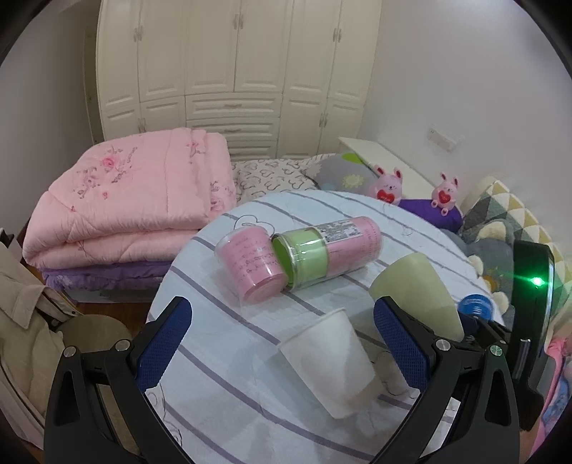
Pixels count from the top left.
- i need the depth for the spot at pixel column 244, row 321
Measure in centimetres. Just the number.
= 22.1
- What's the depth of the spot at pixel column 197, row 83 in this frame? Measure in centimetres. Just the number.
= 130.0
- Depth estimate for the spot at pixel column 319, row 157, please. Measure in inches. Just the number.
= 60.3
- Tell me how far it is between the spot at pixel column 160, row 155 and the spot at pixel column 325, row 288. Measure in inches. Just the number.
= 38.0
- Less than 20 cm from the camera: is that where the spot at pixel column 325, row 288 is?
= no
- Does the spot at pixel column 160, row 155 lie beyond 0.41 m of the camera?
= yes
